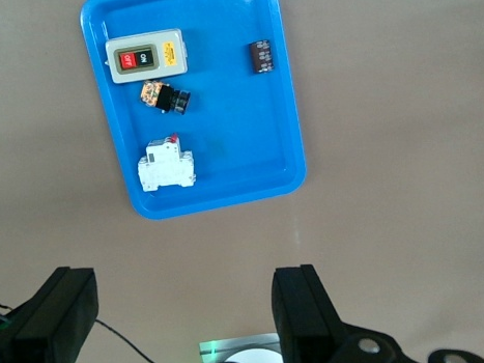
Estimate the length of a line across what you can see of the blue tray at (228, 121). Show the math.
Physical size ≈ 26.1 cm
Edges: (105, 110), (291, 71)
Apparent size = √((291 - 105)² + (110 - 71)²) = 190 px
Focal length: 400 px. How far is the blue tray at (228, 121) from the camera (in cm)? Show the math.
Distance from the camera = focal length × physical size / apparent size = 400 × 26.1 / 190 = 54.9 cm
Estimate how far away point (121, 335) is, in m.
0.691
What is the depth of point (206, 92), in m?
0.582
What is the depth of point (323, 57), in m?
0.571
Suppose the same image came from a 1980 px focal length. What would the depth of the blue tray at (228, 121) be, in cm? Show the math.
Distance from the camera = focal length × physical size / apparent size = 1980 × 26.1 / 190 = 272.0 cm
